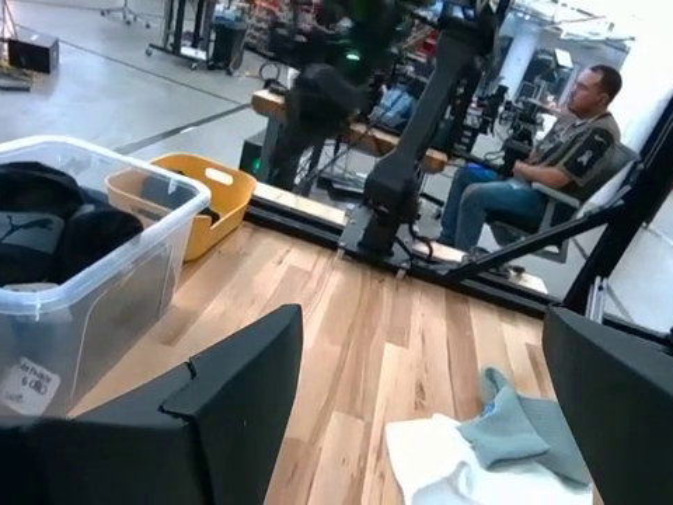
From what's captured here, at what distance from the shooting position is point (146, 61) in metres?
5.047

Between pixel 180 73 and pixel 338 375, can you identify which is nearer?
pixel 338 375

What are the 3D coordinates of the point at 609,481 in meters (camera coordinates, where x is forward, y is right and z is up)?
(0.076, 0.049, -0.041)

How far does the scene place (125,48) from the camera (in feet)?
16.533

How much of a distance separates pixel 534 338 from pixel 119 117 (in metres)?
3.693

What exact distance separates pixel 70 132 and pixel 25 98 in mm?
632

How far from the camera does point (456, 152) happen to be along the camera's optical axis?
7.025 feet

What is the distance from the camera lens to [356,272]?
75.1 centimetres

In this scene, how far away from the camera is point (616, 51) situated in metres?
3.590

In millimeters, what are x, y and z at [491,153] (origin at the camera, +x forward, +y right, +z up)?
(2095, 737, 470)

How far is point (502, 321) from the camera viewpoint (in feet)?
2.422

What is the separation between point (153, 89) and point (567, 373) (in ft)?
16.802

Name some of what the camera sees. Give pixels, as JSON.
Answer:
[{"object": "orange tub", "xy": [223, 216]}]

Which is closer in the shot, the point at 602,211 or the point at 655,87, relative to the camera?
the point at 602,211

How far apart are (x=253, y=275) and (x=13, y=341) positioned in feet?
1.160

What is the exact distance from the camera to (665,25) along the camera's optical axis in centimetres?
340.8

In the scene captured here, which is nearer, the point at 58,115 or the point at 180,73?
the point at 58,115

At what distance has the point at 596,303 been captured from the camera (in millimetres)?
733
